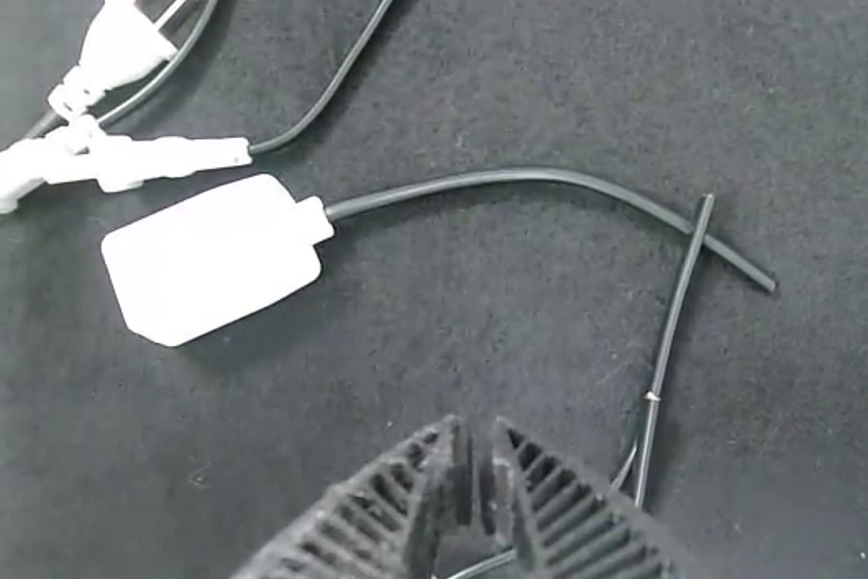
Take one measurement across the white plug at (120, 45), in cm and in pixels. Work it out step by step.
Real size ≈ 2.2 cm
Endpoints: (89, 29), (159, 65)
Apparent size = √((159 - 89)² + (65 - 29)²) = 79 px
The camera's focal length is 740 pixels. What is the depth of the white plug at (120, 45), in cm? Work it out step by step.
Distance from the camera = focal length · real size / apparent size = 740 · 2.2 / 79 = 20.6 cm
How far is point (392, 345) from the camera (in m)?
0.20
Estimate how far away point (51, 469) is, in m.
0.21
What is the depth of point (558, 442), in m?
0.19
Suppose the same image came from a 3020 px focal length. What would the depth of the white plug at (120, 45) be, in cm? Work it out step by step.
Distance from the camera = focal length · real size / apparent size = 3020 · 2.2 / 79 = 84.1 cm
